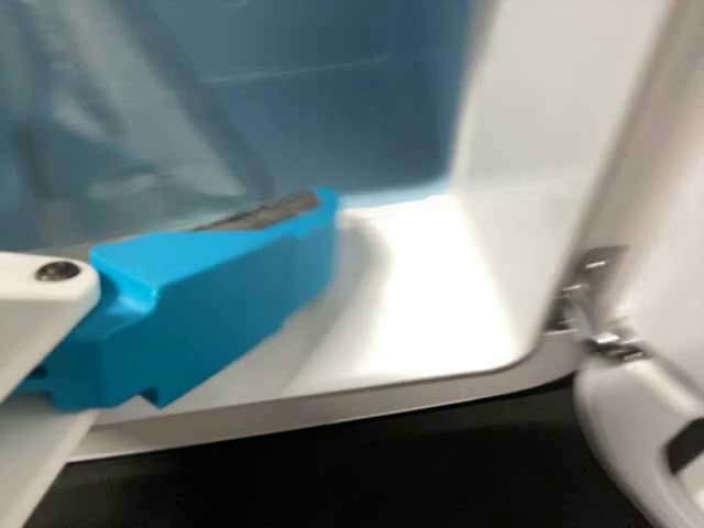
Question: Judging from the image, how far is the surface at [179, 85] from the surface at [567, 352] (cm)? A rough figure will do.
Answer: 18

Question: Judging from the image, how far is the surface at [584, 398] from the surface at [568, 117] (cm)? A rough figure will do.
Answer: 9

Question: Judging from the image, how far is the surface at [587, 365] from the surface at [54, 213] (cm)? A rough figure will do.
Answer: 23

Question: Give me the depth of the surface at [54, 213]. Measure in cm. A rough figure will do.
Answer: 22

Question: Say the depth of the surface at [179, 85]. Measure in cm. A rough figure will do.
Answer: 20

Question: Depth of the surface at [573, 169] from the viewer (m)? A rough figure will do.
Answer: 0.12

